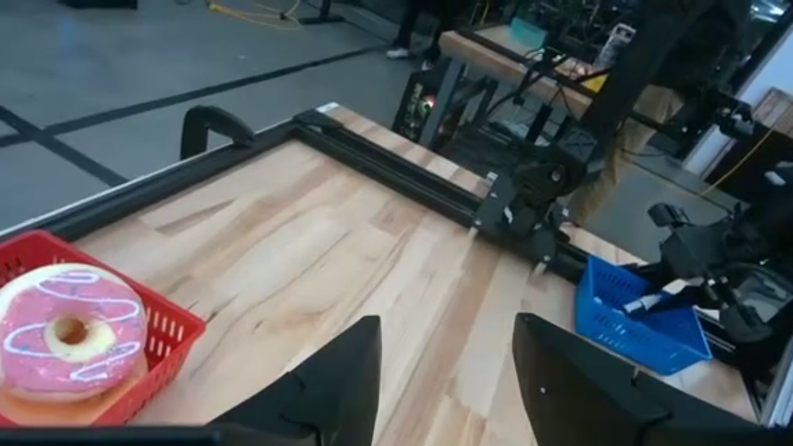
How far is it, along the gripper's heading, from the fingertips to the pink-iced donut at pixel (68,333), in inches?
5.3 inches.

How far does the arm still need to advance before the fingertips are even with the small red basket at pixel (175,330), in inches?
7.4 inches.

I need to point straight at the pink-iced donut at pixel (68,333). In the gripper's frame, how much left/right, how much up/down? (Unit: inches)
Left: 8.5 inches, down: 3.1 inches.

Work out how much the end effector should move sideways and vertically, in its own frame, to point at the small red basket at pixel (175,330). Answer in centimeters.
Left: 18.3 centimeters, down: 10.7 centimeters.

